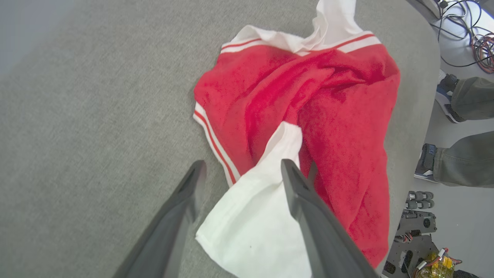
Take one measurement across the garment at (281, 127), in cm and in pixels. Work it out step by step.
Actual span ≈ 16.7 cm
Edge pixels: (199, 122), (385, 135)
Apparent span = sqrt((385 - 199)^2 + (135 - 122)^2) = 186 px
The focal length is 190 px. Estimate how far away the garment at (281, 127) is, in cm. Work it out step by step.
Depth = focal length * actual span / apparent span = 190 * 16.7 / 186 = 17.1 cm
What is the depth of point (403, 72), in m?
0.272
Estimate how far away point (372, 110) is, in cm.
15.3
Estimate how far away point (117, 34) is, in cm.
19.8
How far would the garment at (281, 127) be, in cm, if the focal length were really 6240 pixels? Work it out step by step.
Depth = focal length * actual span / apparent span = 6240 * 16.7 / 186 = 560.3 cm
